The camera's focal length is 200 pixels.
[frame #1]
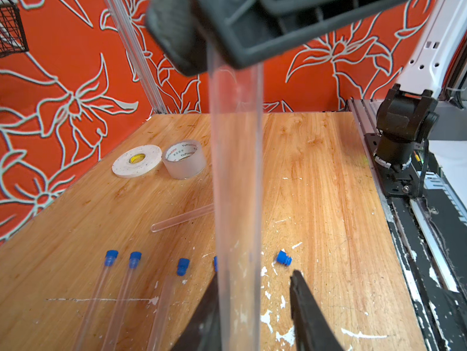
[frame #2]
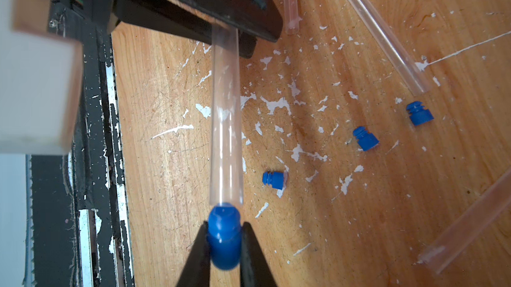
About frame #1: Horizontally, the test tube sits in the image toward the left.
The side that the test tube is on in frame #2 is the right.
